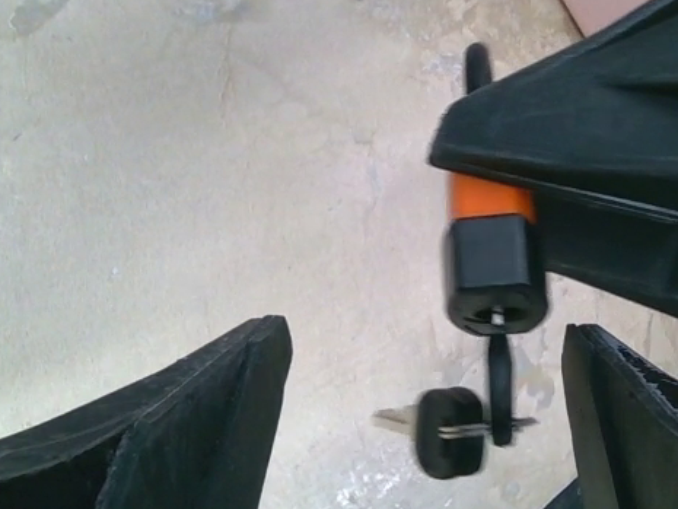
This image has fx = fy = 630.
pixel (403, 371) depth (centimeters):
36.8
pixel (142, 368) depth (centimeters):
32.4
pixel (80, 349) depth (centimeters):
31.7
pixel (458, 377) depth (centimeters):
37.9
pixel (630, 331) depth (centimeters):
43.2
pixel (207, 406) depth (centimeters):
10.7
